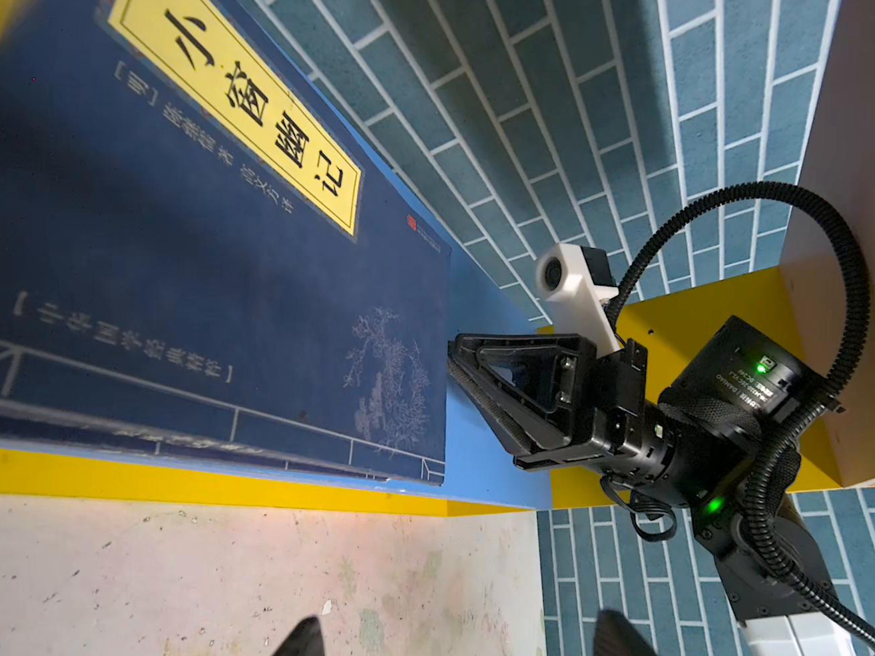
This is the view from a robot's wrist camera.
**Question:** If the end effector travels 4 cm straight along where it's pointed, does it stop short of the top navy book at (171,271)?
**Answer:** Yep

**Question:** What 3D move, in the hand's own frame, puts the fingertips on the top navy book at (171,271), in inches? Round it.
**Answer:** It's 3 in left, 2 in up and 2 in forward.

